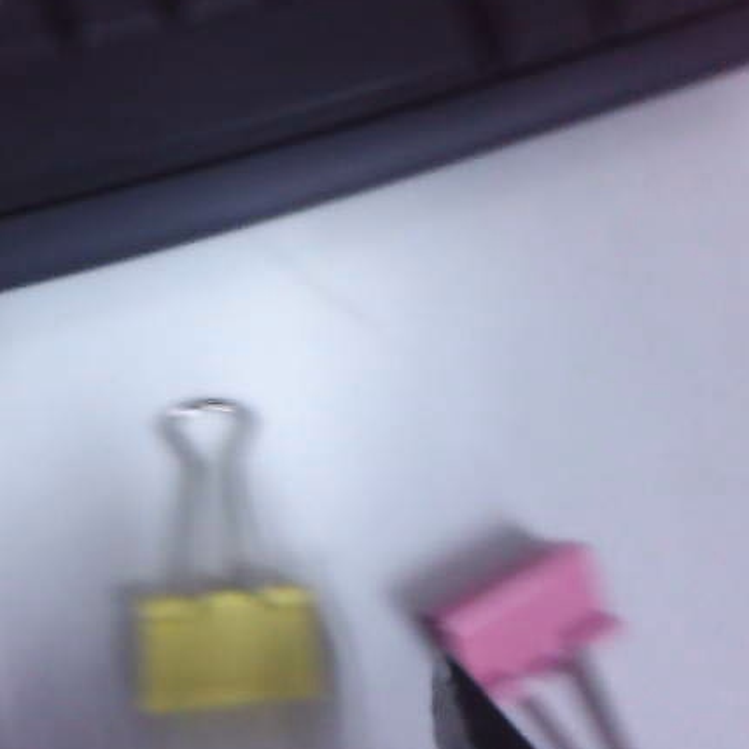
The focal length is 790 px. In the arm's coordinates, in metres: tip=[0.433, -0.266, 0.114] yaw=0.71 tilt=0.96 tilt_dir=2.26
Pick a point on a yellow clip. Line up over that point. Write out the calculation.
Yellow clip: pixel (224, 648)
Where the gripper would land: (194, 699)
Error right in the image ~ 0.004 m
Error up in the image ~ 0.007 m
Image right, in the arm's axes = (cos(yaw), sin(yaw)) = (cos(0.71), sin(0.71)) = (0.758, 0.652)
Image up, in the arm's axes = (-sin(yaw), cos(yaw)) = (-0.652, 0.758)
Move = error right * image right + error up * image up = 0.004 * (0.758, 0.652) + 0.007 * (-0.652, 0.758) = (-0.002, 0.008) m
Goal = tip + move = (0.433, -0.266) + (-0.002, 0.008) = (0.431, -0.258) m
Length of the move = sqrt((-0.002)**2 + 0.008**2) = 0.008 m
Lined up before the move (within 0.02 m)? 0.008 < 0.02, so yes
